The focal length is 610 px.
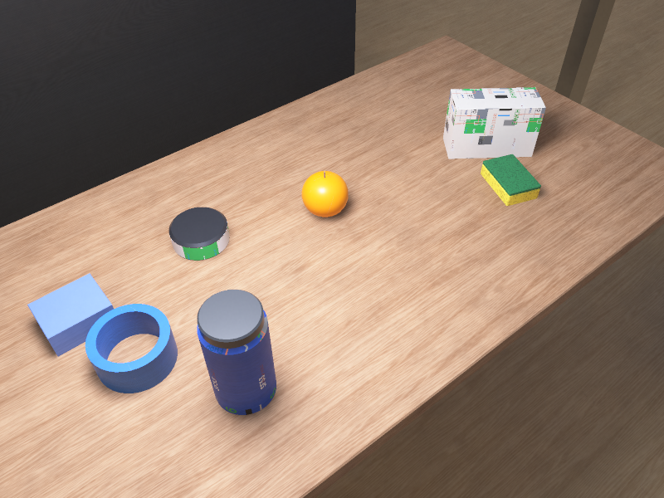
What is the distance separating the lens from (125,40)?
1.231 meters

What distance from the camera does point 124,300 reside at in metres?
0.835

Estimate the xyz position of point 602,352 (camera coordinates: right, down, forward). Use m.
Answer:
(0.747, 0.285, 1.674)

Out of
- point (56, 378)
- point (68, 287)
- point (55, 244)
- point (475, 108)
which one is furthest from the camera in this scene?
point (475, 108)

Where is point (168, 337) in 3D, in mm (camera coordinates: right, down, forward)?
(-198, 107, 733)

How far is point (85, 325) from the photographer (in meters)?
0.771

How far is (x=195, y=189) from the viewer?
0.993 m

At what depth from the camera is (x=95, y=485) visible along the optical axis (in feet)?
2.158

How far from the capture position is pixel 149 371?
71.9 cm

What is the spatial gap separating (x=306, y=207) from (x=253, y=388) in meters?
0.337

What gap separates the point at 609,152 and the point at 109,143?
1.019 meters

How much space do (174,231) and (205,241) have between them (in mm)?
52

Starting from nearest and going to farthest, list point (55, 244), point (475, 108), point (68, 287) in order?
point (68, 287) < point (55, 244) < point (475, 108)

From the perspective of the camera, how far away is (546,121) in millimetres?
1117

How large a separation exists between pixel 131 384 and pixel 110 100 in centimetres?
77.4

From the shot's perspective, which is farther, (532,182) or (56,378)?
(532,182)

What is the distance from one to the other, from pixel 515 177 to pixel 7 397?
2.553ft

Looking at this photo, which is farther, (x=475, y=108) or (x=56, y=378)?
(x=475, y=108)

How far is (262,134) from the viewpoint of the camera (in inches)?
43.20

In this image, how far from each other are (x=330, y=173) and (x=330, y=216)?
0.066 m

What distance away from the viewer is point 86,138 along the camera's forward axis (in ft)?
4.271

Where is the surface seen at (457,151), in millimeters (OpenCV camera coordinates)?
(214, -166, 1032)

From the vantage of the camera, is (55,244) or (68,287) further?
(55,244)
